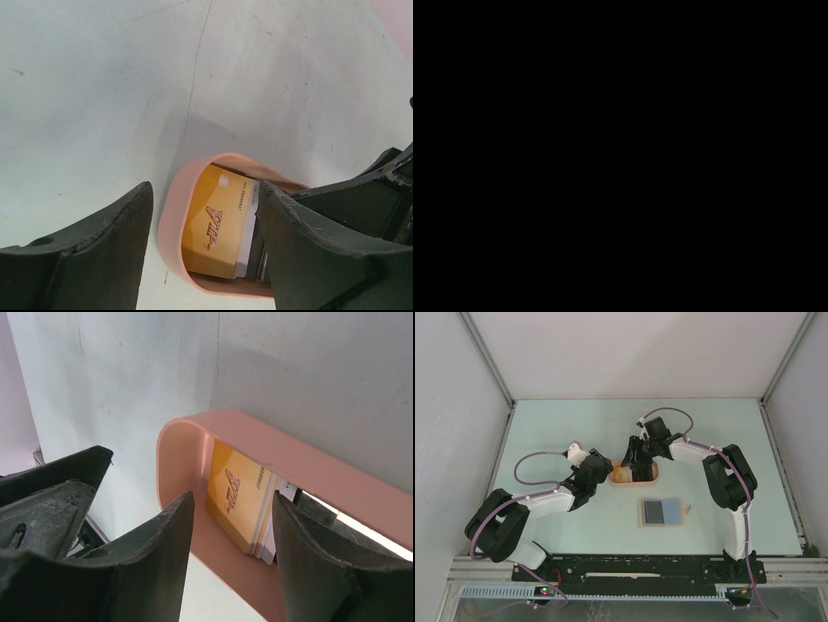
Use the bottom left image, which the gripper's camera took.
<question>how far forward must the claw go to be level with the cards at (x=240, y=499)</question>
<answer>1.9 centimeters forward.</answer>
